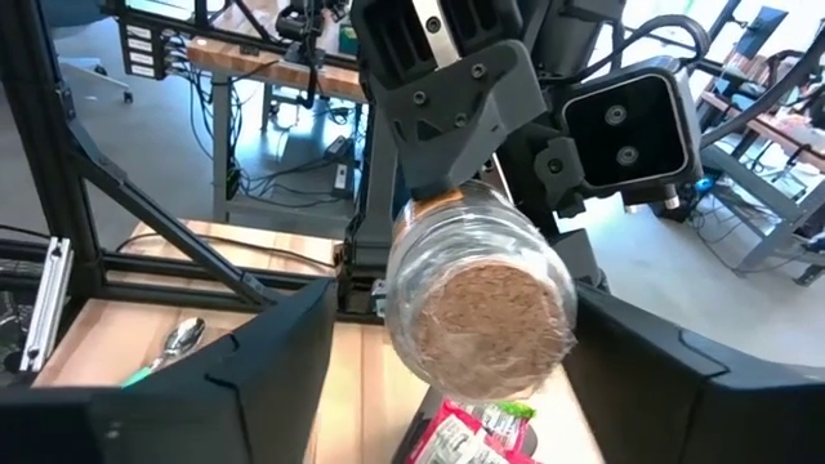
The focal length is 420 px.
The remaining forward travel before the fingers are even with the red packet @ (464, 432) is 22.7 cm.
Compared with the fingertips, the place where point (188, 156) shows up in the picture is higher.
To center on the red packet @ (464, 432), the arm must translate right.
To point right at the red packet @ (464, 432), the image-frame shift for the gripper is down.
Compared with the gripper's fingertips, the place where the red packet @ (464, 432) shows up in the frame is lower.
